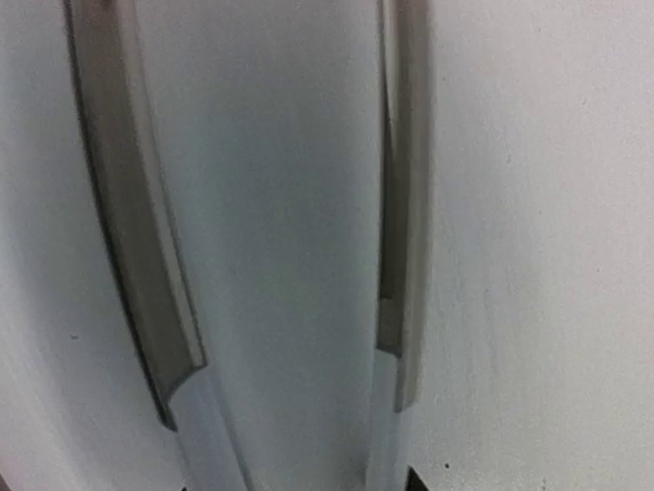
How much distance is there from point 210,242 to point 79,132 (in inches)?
1.35

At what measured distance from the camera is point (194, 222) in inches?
3.15

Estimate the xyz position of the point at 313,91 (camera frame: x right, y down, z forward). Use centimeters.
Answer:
(-0.2, -2.8, 7.7)

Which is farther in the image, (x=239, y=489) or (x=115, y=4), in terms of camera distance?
(x=239, y=489)

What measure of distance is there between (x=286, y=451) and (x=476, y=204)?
0.215 feet

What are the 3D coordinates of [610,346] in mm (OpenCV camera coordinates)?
(69, 24, 90)

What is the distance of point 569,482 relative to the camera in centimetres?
9.8

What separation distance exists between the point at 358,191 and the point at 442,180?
16mm

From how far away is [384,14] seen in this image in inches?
2.94

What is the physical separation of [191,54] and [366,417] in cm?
8.1

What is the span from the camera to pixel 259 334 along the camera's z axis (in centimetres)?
8.5

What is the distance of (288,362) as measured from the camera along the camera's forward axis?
0.086 metres

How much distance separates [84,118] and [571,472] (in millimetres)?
144

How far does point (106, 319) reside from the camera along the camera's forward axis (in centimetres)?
8.3

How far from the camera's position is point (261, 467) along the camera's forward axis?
0.091 metres

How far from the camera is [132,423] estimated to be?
0.287ft

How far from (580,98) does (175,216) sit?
85 millimetres

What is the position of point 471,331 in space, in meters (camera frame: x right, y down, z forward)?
(0.030, 0.017, 0.087)

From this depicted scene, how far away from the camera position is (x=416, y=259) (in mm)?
84
